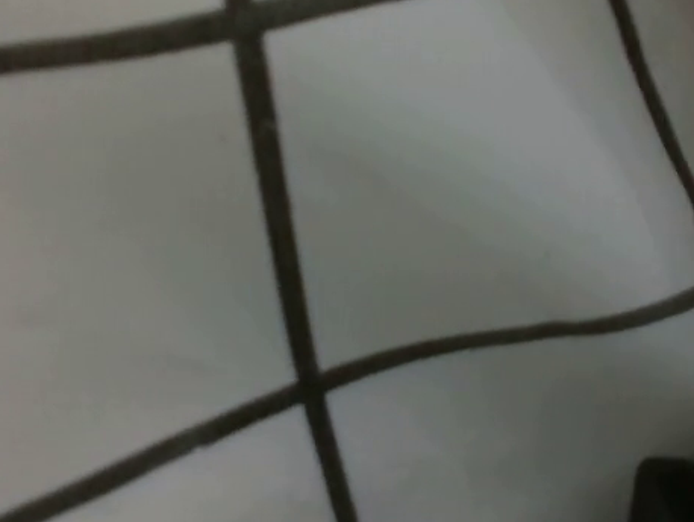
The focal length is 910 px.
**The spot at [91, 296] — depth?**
0.109 m

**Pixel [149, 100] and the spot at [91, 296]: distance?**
0.024 m

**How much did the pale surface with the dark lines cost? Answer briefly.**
Can't tell from the photo

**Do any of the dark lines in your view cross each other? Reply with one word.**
Yes

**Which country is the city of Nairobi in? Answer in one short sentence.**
Nairobi is in Kenya.

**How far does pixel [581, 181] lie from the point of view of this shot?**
0.129 m

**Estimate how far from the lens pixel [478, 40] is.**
0.123 m

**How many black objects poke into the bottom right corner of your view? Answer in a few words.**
Just one

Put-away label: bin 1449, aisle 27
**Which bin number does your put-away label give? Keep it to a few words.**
Bin 1449

